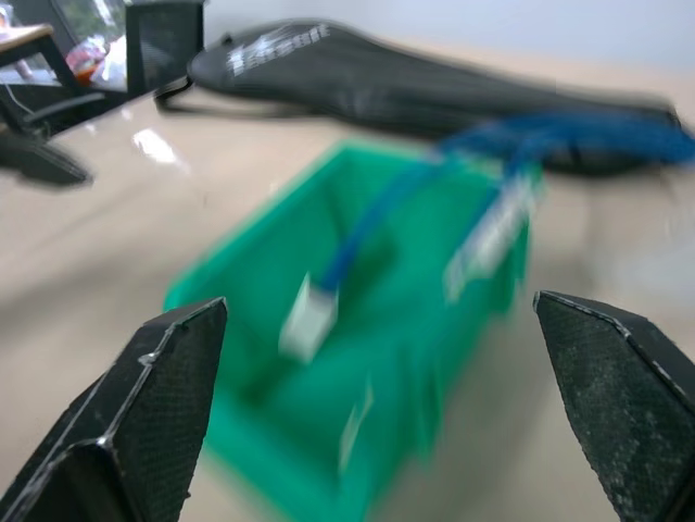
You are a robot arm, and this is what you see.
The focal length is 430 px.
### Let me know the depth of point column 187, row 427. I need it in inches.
2.9

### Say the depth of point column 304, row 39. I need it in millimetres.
616

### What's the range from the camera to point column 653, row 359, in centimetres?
6.5

